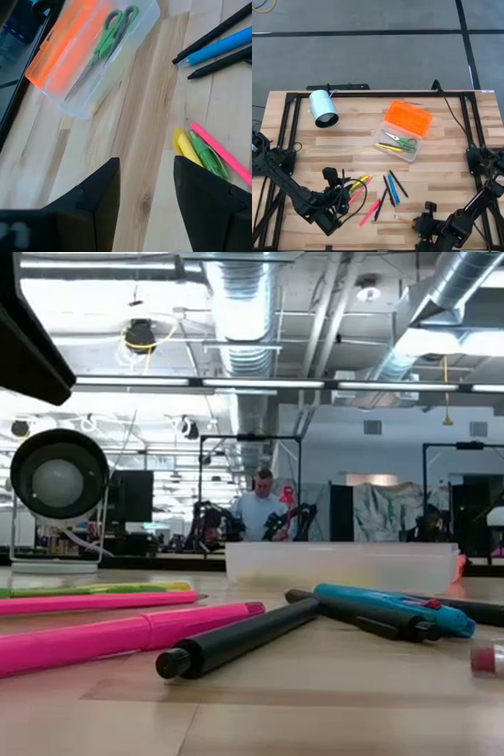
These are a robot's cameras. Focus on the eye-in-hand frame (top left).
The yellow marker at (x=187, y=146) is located 0.126 m from the end effector's fingertips.
